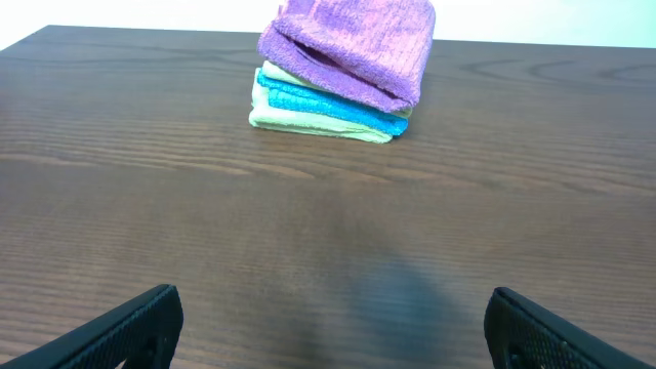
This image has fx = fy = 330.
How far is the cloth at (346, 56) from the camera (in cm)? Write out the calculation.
Real size ≈ 15.1 cm
Edges: (263, 56), (427, 56)
Size in the image = 427 − 263 = 164 px
Depth = focal length × real size ÷ size in the image = 330 × 15.1 ÷ 164 = 30.4 cm
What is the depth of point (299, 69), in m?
0.305
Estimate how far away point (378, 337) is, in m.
0.219
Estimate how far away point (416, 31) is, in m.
0.314
